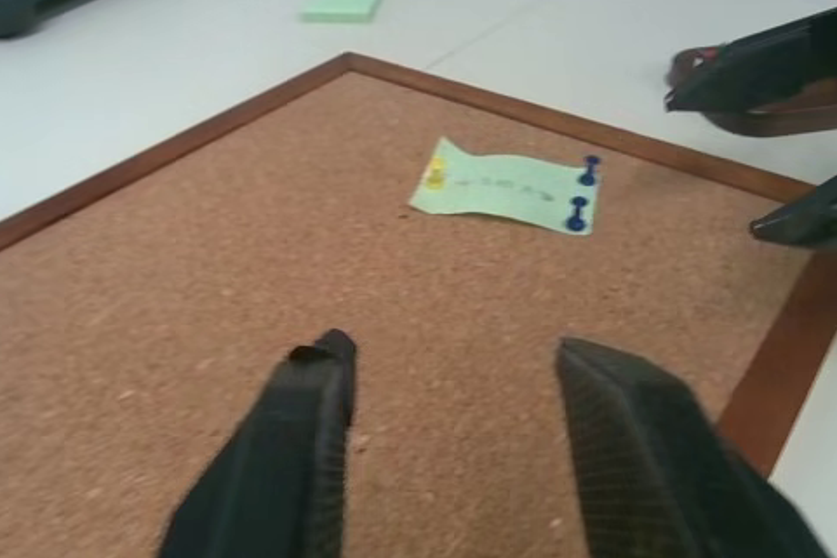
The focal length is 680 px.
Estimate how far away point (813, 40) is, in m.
0.261
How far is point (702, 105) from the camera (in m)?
0.280
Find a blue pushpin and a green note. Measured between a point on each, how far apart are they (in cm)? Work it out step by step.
Blue pushpin: at (575, 223), depth: about 29.7 cm
Green note: at (521, 188), depth: about 31.9 cm
Difference across the image: about 2.7 cm
Depth difference = 31.9 - 29.7 = 2.2 cm
Straight-line distance = sqrt(difference across the image^2 + depth difference^2) = sqrt(2.7^2 + 2.2^2) = 3.5 cm
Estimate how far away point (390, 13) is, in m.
0.536
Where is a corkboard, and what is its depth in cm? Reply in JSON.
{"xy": [47, 376], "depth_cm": 24.3}
